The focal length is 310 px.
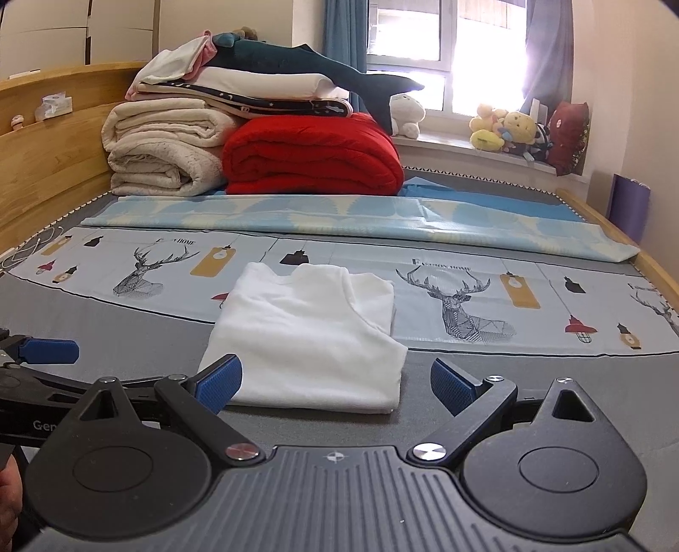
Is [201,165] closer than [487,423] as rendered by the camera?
No

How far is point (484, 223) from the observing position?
0.80m

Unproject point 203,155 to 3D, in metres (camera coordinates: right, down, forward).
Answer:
(-0.433, -0.427, 0.923)

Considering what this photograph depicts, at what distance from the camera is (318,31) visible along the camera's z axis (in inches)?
56.90

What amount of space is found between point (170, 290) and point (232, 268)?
12.8 cm

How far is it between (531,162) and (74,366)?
1.68 meters

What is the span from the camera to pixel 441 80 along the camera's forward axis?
180.2 centimetres

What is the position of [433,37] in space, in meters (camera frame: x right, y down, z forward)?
(0.691, -1.742, 1.655)

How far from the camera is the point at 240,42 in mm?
906

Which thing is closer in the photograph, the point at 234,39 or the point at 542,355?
the point at 542,355

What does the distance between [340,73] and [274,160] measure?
40.2 cm

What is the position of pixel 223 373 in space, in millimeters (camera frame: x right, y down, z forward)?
(-43, 34, 114)

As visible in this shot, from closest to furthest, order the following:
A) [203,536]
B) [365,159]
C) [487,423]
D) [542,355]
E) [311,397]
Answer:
[203,536]
[487,423]
[311,397]
[542,355]
[365,159]

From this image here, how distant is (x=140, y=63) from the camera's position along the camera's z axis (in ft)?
3.34

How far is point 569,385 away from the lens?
77mm

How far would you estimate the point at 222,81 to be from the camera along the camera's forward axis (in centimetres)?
89.7

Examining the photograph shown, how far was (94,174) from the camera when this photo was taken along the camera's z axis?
0.98m

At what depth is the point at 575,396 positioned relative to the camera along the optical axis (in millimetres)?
72

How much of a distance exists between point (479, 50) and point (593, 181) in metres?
1.23

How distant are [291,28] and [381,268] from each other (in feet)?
4.13

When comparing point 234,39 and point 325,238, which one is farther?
point 234,39

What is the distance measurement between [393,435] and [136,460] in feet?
0.99

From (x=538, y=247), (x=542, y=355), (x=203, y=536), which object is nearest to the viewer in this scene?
(x=203, y=536)
